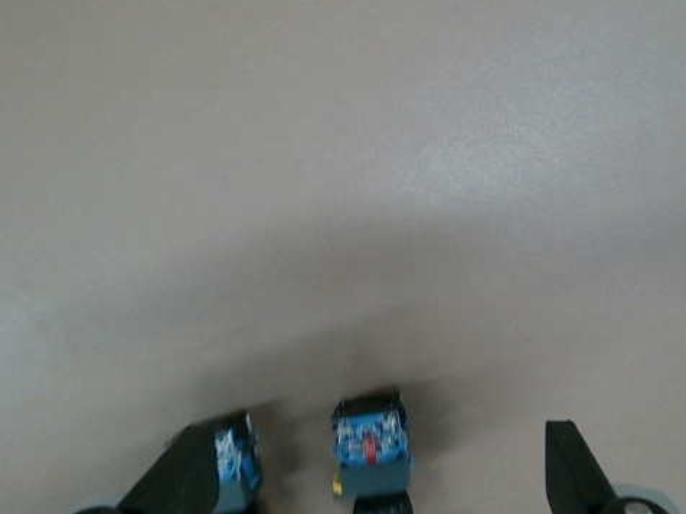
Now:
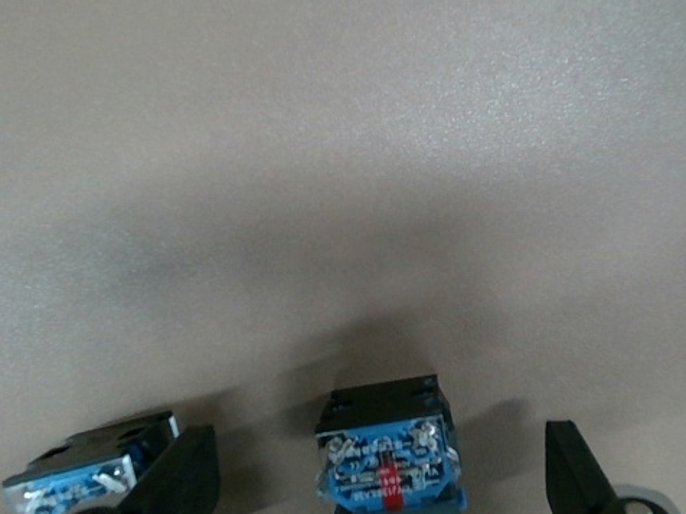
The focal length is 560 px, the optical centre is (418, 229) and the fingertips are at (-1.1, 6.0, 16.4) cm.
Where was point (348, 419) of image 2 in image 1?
[348, 414]
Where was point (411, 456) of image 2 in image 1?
[381, 434]
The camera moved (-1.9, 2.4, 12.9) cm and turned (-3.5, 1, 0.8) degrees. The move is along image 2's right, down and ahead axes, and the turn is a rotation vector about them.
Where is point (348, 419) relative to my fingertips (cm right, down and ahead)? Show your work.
In image 1: (348, 414)
Lens distortion: small
With the camera's turn undone = (348, 414) rotated by (3.5, -1, -0.8) degrees = (342, 378)
Disparity in y = 378 - 419 = -41 px
Pixels from centre = 378 - 229 = 149 px
Depth = (focal length × move down - pixels from centre × move ahead) / disparity = (560 × 2.4 - 149 × 12.9) / (-41) = (1344 - 1922.1) / (-41) = -578.1 / (-41) = 14.1 cm
Right of the camera = (x - centre x) × depth / focal length = (348 - 418) × 14.1 / 560 = -1.8 cm
Down from the camera = (y - centre y) × depth / focal length = (419 - 229) × 14.1 / 560 = 4.8 cm
From the fingertips = (right, down, depth) - fingertips = (-1.8, 4.8, 14.1) - (-1.1, 6.0, 16.4) = (-0.7, -1.2, -2.3) cm
Between the fingers? maybe
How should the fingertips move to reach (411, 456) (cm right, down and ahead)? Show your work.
In image 1: (381, 434)
Lens distortion: small
With the camera's turn undone = (381, 434) rotated by (3.5, -1, -0.8) degrees = (375, 397)
Disparity in y = 397 - 456 = -59 px
Pixels from centre = 397 - 229 = 168 px
Depth = (focal length × move down - pixels from centre × move ahead) / disparity = (560 × 2.4 - 168 × 12.9) / (-59) = (1344 - 2167.2) / (-59) = -823.2 / (-59) = 14.0 cm
Right of the camera = (x - centre x) × depth / focal length = (411 - 418) × 14.0 / 560 = -0.2 cm
Down from the camera = (y - centre y) × depth / focal length = (456 - 229) × 14.0 / 560 = 5.7 cm
From the fingertips = (right, down, depth) - fingertips = (-0.2, 5.7, 14.0) - (-1.1, 6.0, 16.4) = (0.9, -0.3, -2.4) cm
Between the fingers? yes
